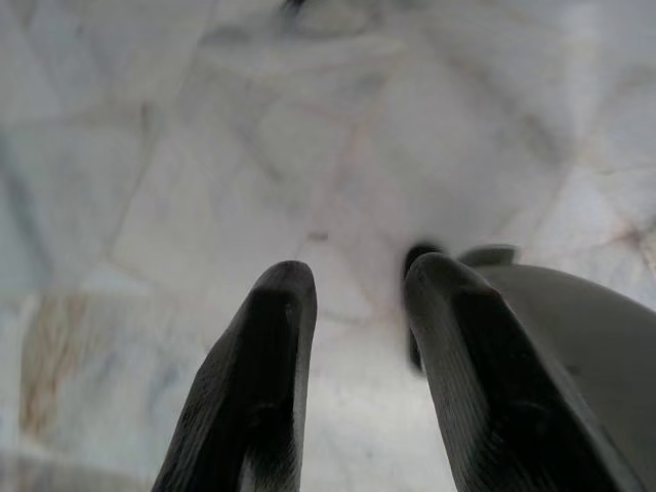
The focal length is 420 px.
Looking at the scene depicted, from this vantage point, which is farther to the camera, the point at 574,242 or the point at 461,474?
the point at 574,242

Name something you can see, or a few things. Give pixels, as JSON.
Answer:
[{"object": "pale marble floor", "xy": [206, 154]}]

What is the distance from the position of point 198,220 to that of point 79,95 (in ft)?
1.279

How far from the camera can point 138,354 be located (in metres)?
0.730

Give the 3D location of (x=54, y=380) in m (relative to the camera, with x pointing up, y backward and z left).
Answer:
(-0.251, -0.767, 0.512)

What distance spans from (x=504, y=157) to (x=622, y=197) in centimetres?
17.8

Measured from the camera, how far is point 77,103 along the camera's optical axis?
82.4 cm

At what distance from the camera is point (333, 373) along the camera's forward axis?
67.0cm

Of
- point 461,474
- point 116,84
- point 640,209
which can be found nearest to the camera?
point 461,474

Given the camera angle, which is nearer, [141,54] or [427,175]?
[427,175]

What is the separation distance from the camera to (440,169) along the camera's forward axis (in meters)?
0.645

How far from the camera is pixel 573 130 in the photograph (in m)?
0.618

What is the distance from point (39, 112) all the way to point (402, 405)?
0.890 metres

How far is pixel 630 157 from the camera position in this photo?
0.607m

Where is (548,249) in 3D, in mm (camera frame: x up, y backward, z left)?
(-7, -624, -326)

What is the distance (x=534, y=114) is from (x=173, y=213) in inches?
23.96

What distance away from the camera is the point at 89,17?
0.826 metres

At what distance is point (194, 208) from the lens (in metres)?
0.716
